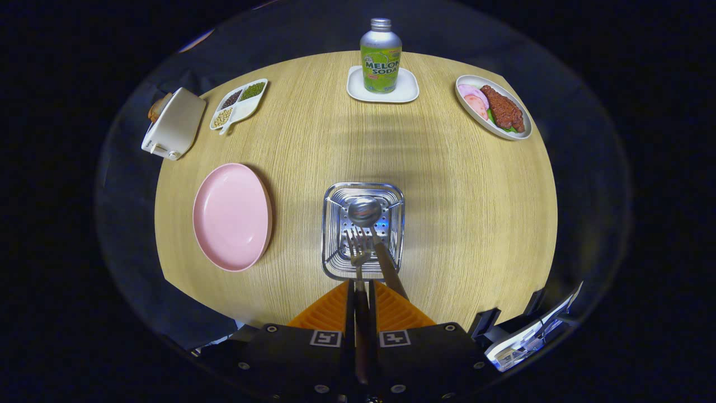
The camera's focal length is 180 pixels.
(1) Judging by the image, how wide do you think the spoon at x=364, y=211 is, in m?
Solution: Roughly 0.050 meters
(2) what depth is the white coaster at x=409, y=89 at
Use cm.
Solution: Roughly 27.1 centimeters
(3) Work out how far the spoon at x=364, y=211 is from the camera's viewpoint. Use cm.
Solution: Roughly 25.7 centimeters
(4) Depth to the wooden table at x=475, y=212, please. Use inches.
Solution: Roughly 10.0 inches
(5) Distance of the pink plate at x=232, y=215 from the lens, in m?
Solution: Roughly 0.273 meters
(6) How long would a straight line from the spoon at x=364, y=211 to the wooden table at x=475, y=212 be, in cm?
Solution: Roughly 17.8 centimeters
